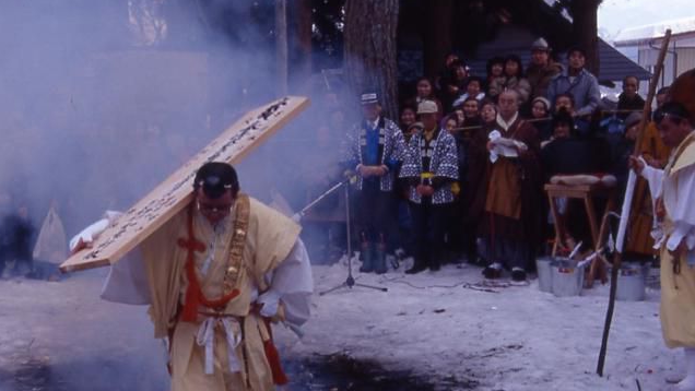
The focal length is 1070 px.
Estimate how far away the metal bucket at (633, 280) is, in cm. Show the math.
Endpoints: (631, 263), (631, 301)
Actual size ≈ 32.3 cm
Size in the image = 301 − 263 = 38 px
Distance from the camera = focal length × actual size / size in the image = 1070 × 32.3 / 38 = 909.5 cm
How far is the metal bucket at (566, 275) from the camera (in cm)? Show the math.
Endpoints: (568, 258), (568, 296)
Actual size ≈ 33.4 cm
Size in the image = 296 − 258 = 38 px
Distance from the camera = focal length × actual size / size in the image = 1070 × 33.4 / 38 = 940.5 cm
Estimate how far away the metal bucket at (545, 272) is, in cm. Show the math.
Endpoints: (544, 257), (544, 292)
Actual size ≈ 31.4 cm
Size in the image = 292 − 257 = 35 px
Distance from the camera = focal length × actual size / size in the image = 1070 × 31.4 / 35 = 959.9 cm
